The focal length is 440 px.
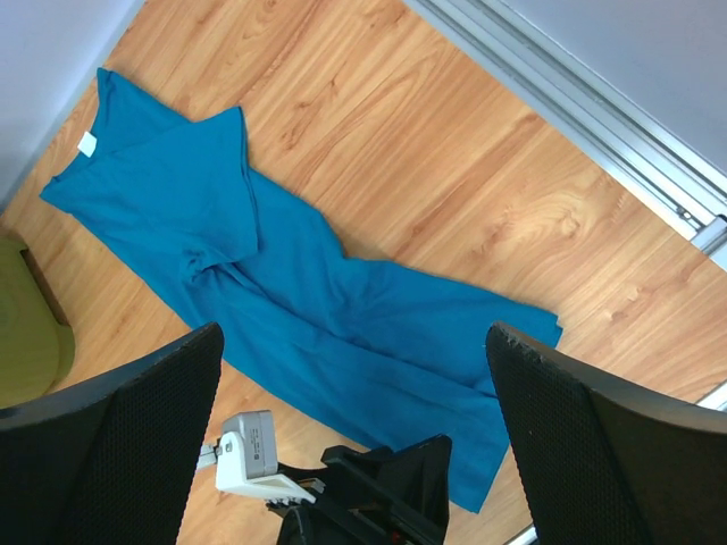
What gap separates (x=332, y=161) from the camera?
44.8 centimetres

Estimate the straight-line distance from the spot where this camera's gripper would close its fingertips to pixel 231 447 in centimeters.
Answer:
19.0

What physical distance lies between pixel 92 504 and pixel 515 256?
0.367 meters

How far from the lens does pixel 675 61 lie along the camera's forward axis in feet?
1.014

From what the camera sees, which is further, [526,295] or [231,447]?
[526,295]

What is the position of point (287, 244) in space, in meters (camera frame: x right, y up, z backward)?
(-0.073, 0.027, -0.455)

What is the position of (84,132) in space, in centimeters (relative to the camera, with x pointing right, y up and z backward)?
(-35.5, 18.0, -56.4)

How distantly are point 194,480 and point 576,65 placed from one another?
0.580m

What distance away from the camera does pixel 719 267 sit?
1.108ft

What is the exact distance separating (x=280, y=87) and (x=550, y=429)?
45.4 centimetres

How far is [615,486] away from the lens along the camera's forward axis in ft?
0.246

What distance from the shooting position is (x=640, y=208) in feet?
1.168

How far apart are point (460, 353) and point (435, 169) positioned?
17.1 cm

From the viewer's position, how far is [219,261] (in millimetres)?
469

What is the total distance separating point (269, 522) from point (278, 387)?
0.150m

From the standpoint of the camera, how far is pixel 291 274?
453mm

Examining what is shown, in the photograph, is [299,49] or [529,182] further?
[299,49]

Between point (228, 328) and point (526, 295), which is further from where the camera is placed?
point (228, 328)

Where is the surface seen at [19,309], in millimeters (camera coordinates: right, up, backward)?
(-406, -47, -521)

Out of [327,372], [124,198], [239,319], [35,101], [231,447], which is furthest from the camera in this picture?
[35,101]

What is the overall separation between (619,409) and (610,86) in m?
0.393

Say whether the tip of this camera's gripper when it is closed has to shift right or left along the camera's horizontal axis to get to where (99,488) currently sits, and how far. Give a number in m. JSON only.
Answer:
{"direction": "left", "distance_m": 0.045}

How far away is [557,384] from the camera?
0.097 metres

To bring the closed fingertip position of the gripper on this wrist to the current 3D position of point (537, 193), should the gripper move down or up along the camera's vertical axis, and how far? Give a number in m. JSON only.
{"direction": "up", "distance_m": 0.087}

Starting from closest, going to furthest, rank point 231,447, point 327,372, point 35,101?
1. point 231,447
2. point 327,372
3. point 35,101

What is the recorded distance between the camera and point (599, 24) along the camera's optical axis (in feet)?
1.110

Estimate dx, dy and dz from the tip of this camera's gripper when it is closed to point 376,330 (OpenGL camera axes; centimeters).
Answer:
(1.8, -3.7, -27.2)
